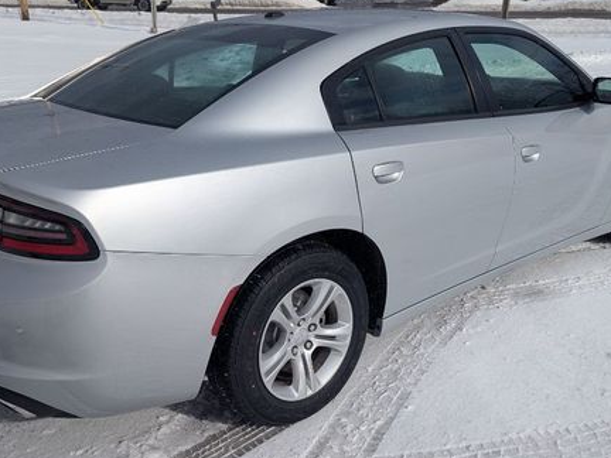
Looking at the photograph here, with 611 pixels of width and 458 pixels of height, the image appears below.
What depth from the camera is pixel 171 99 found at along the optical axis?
8.06 ft

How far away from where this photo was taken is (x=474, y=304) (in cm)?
352

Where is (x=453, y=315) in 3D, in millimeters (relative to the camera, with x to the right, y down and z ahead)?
(765, 452, 3396)

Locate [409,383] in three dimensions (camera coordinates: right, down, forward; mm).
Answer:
(445, 666, 2798)

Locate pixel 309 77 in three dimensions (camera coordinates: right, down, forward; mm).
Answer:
(12, -573, 2426)

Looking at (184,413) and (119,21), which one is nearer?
(184,413)

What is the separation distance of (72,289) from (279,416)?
101 cm

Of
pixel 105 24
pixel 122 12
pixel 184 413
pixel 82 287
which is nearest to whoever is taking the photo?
pixel 82 287

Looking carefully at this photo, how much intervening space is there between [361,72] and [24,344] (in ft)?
5.27

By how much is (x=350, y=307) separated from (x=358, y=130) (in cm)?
69

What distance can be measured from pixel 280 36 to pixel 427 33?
658 millimetres

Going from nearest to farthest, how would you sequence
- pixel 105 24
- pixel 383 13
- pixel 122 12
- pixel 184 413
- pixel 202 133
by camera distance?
pixel 202 133 < pixel 184 413 < pixel 383 13 < pixel 105 24 < pixel 122 12

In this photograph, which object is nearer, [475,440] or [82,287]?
[82,287]

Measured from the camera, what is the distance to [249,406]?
2308mm

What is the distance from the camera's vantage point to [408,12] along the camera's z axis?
3.21 m

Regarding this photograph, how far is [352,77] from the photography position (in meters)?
2.55

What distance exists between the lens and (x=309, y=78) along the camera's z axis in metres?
2.42

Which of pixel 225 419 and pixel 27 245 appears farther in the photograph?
pixel 225 419

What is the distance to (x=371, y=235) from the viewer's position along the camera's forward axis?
2.47 metres

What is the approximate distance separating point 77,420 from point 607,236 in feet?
11.6

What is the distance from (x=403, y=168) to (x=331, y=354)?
0.79m

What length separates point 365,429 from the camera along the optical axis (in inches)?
98.9

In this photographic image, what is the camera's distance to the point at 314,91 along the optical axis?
2419 millimetres
